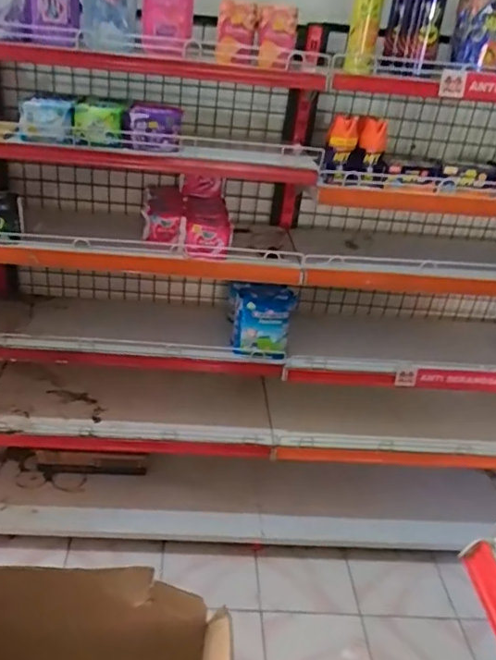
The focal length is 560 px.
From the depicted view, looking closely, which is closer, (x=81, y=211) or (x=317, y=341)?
(x=81, y=211)

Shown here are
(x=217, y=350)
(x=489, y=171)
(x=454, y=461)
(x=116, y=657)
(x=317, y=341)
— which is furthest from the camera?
(x=317, y=341)

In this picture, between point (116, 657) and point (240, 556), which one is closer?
point (116, 657)

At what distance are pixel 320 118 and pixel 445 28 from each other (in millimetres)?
379

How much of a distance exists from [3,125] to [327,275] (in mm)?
851

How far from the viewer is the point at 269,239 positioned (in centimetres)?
164.3

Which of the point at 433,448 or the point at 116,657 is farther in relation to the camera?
the point at 433,448

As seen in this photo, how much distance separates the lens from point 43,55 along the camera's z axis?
1.35 m

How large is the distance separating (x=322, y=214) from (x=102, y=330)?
30.27 inches

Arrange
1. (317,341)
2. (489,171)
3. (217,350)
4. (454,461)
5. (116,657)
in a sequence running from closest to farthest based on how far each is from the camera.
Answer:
(116,657)
(489,171)
(217,350)
(454,461)
(317,341)

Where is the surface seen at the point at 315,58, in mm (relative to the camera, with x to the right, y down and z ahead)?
(168, -682, 1433)

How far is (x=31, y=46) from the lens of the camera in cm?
126.8

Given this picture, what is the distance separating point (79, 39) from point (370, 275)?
895 millimetres

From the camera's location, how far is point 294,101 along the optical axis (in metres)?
1.54

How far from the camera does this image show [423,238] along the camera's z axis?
5.926ft

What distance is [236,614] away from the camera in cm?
163.7

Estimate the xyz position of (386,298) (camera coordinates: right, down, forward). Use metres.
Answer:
(0.450, -0.104, 1.867)

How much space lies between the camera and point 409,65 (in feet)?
4.35

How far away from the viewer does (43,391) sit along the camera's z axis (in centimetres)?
173.7

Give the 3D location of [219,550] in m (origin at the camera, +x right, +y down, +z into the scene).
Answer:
(-0.091, 0.710, 1.806)

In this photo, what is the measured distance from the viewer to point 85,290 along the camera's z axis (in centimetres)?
186.2

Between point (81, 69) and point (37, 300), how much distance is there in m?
0.73

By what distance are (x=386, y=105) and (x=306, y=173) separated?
301 millimetres
